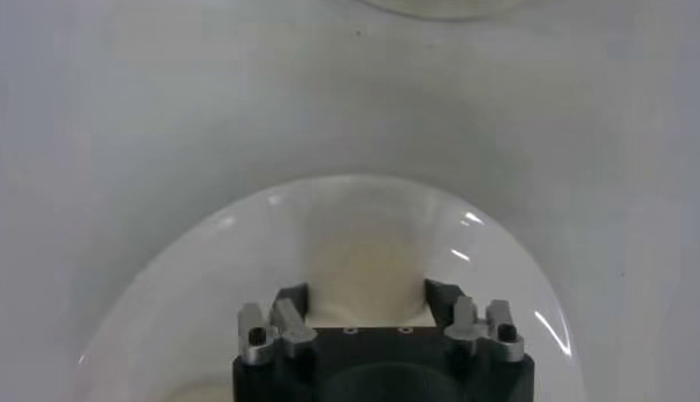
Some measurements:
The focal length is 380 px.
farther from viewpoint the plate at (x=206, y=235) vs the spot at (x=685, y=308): the spot at (x=685, y=308)
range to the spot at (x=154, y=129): 214 millimetres
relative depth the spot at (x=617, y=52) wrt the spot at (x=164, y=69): 67 millimetres
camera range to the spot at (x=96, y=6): 209 millimetres
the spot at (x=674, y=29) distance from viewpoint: 294 millimetres
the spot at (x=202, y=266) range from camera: 211 millimetres
